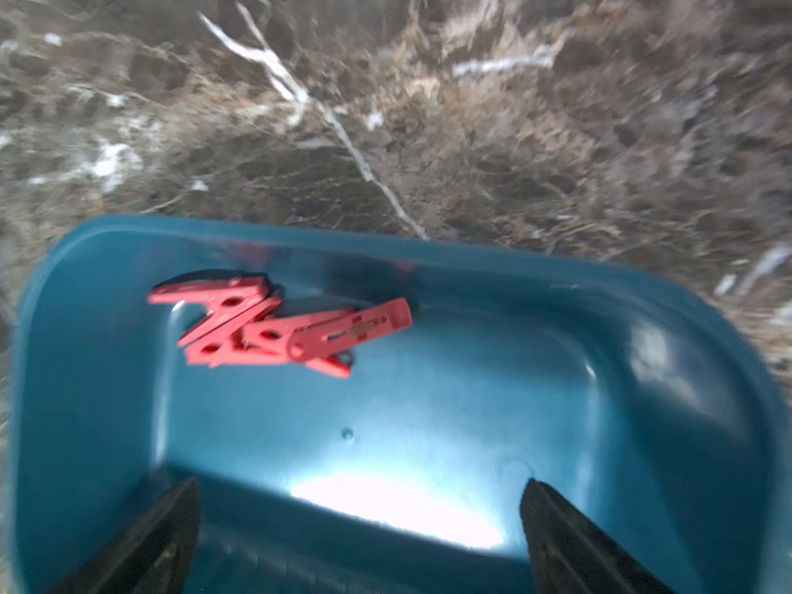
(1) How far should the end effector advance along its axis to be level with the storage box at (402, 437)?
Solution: Looks like 5.5 cm.
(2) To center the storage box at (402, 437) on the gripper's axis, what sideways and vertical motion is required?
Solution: It's 2.0 cm to the right and 3.7 cm down in the gripper's frame.
